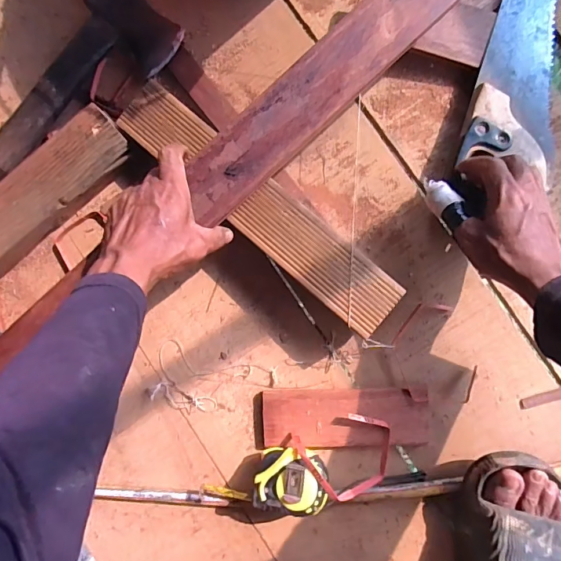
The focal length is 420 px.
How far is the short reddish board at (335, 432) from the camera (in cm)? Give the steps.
Opposite edges: (262, 419), (429, 417)
Physical size ~ 19.4 cm
Size in pixels = sqrt((429 - 262)**2 + (419 - 417)**2) = 167 px
Distance = focal length * physical size / size in pixels = 420 * 19.4 / 167 = 48.8 cm
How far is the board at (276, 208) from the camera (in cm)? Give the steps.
Opposite edges: (132, 101), (387, 316)
Physical size ~ 36.7 cm
Size in pixels = sqrt((387 - 132)**2 + (316 - 101)**2) = 334 px
Distance = focal length * physical size / size in pixels = 420 * 36.7 / 334 = 46.1 cm
